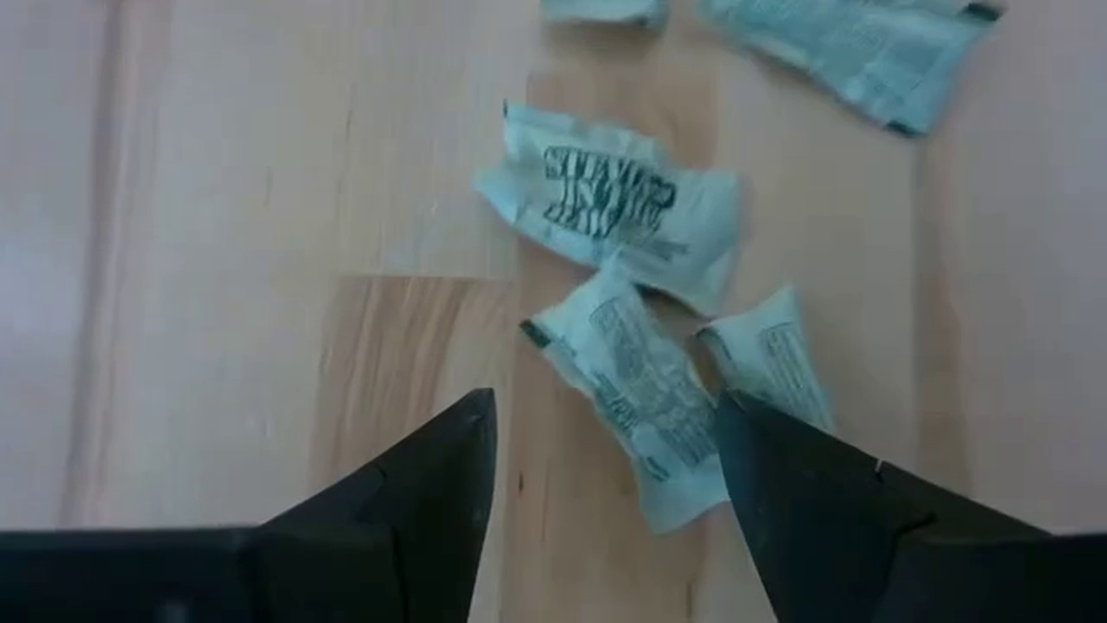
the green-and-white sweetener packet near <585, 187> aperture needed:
3.0 cm
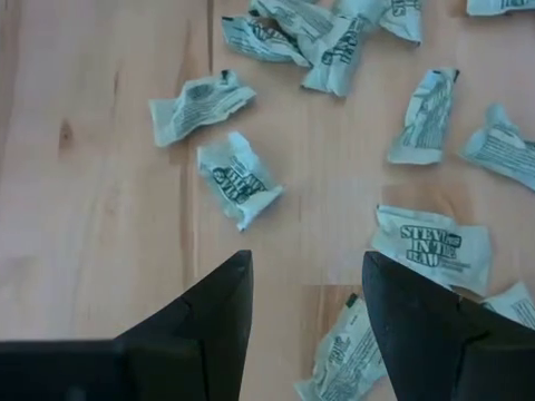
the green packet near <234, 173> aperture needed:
2.8 cm
